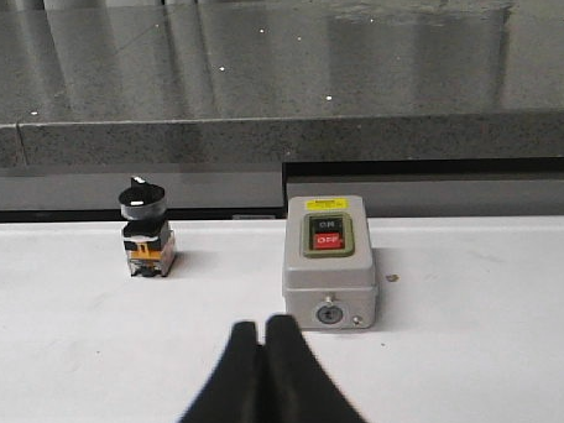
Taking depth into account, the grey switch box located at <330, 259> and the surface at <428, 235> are 5.8 inches apart.
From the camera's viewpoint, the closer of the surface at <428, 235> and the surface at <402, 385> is the surface at <402, 385>.
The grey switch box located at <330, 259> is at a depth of 15.2 inches.
